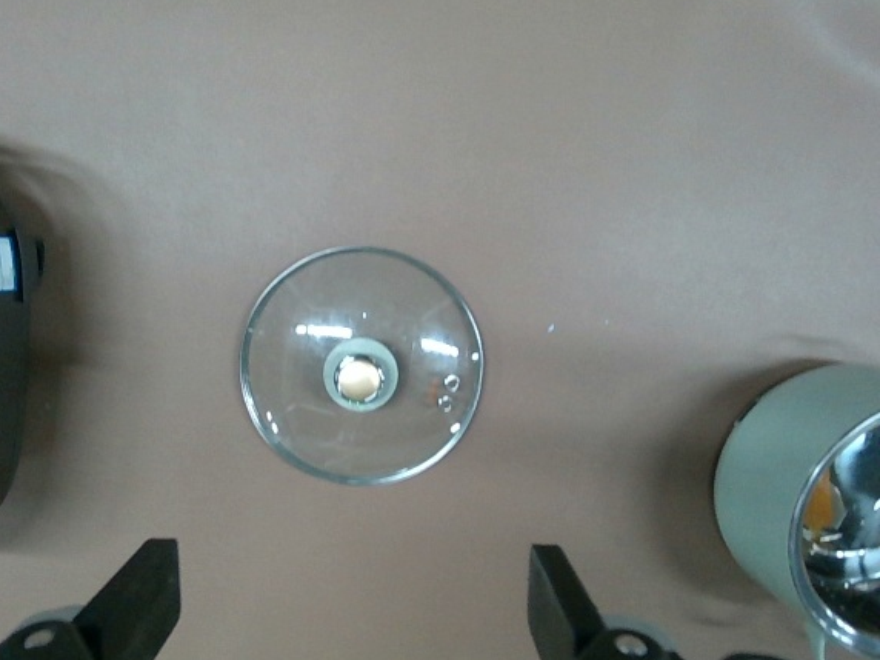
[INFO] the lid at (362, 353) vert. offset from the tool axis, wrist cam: up: 0.027 meters
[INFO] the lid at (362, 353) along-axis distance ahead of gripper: 0.380 meters
